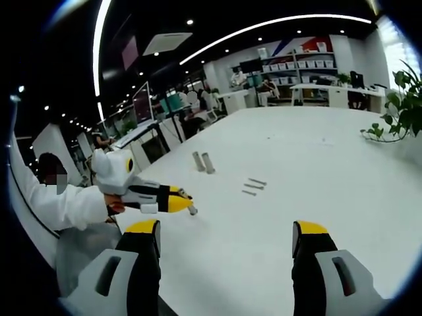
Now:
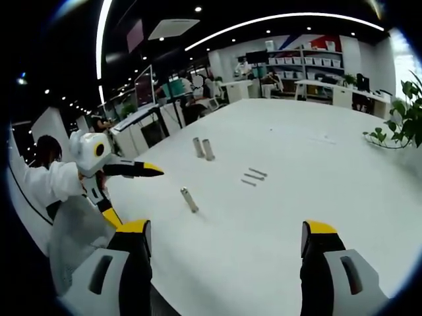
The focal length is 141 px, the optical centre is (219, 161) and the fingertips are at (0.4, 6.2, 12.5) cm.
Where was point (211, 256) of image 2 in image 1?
[216, 265]
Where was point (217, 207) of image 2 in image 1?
[219, 218]
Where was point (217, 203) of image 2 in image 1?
[219, 215]
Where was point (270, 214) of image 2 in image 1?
[270, 221]
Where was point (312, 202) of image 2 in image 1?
[310, 205]
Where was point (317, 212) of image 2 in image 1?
[315, 214]
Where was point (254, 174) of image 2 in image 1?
[254, 184]
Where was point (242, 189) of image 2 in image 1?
[243, 199]
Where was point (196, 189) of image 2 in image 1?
[198, 202]
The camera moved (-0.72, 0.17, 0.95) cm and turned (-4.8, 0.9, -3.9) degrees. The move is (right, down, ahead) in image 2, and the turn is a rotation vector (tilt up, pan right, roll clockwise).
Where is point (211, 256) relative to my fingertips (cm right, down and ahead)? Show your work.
In image 1: (216, 265)
Lens distortion: too large to triangulate
Depth by eye ~ 19.0 cm
Right of the camera ~ -1.3 cm
Down from the camera ~ 15.5 cm
Offset = (right, down, depth) - fingertips = (-1.3, 15.5, 19.0) - (0.4, 6.2, 12.5) = (-1.7, 9.3, 6.5) cm
Would closing now pinch that exact spot? no
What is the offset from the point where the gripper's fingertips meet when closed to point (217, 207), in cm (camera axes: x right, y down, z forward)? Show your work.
In image 1: (219, 218)
Lens distortion: small
Corrected for the turn = (219, 218) rotated by (4.8, -0.9, 3.9) degrees = (213, 205)
Shift in x = 213 - 217 = -4 px, too small to triangulate
Depth by eye ~ 27.5 cm
Right of the camera ~ -0.5 cm
Down from the camera ~ 9.5 cm
Offset = (right, down, depth) - fingertips = (-0.5, 9.5, 27.5) - (0.4, 6.2, 12.5) = (-0.9, 3.3, 15.0) cm
Would closing now pinch that exact spot? no
